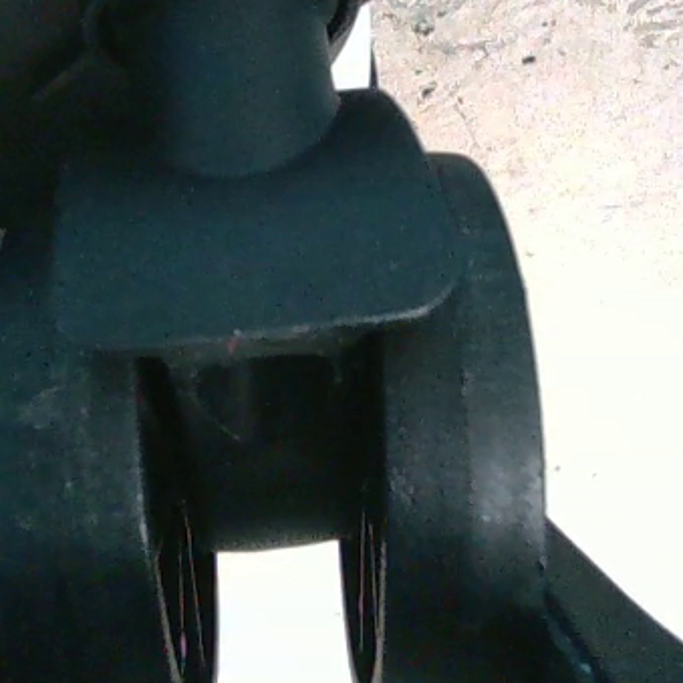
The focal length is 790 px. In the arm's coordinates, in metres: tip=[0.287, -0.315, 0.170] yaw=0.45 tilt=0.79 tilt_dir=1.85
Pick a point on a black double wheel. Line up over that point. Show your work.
Black double wheel: at (266, 407)
Spot straight below the gripper: (275, 499)
Gap right in the image ≈ -0.005 m
Gap up in the image ≈ 0.009 m
Image right, in the arm's axes = (cos(yaw), sin(yaw)) = (cos(0.45), sin(0.45)) = (0.900, 0.435)
Image up, in the arm's axes = (-sin(yaw), cos(yaw)) = (-0.435, 0.900)
Move = gap right × image right + gap up × image up = -0.005 × (0.900, 0.435) + 0.009 × (-0.435, 0.900) = (-0.008, 0.006) m
New position = tip + move = (0.287, -0.315) + (-0.008, 0.006) = (0.279, -0.309) m
Length of the move = √((-0.008)² + 0.006²) = 0.010 m
Lined up before moving (within 0.02 m)? 0.010 < 0.02, so yes
